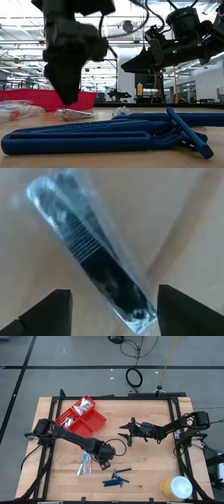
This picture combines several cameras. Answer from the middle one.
Q: Out of the small wrapped metal clipper seen at column 90, row 252 and the surface at column 177, row 307, which is closer in?
A: surface at column 177, row 307
Q: does the surface at column 29, row 229 sit closer to the lens than the surface at column 214, row 238 does
A: Yes.
Q: Quick check: how far is the surface at column 159, row 175 from the small wrapped metal clipper seen at column 90, row 252? (in mm) Just the number.
A: 44
